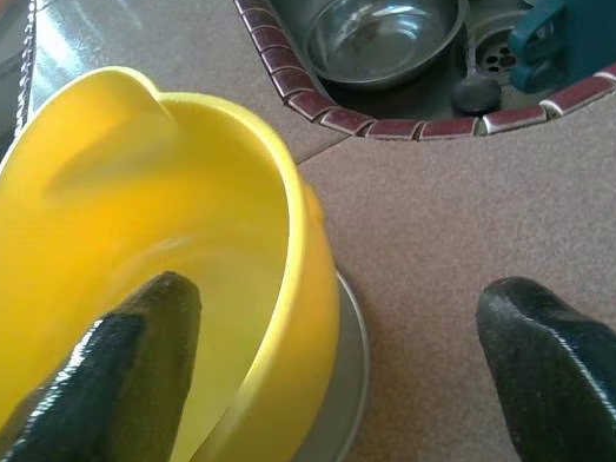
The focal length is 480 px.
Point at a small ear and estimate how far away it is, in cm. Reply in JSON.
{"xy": [106, 116], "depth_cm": 13.5}
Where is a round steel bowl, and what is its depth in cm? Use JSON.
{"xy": [371, 39], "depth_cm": 43.4}
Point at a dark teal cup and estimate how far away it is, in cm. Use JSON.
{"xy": [573, 33], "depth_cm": 27.0}
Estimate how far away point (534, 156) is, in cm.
14.0
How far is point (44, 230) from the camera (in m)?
0.15
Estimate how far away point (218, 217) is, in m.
0.16
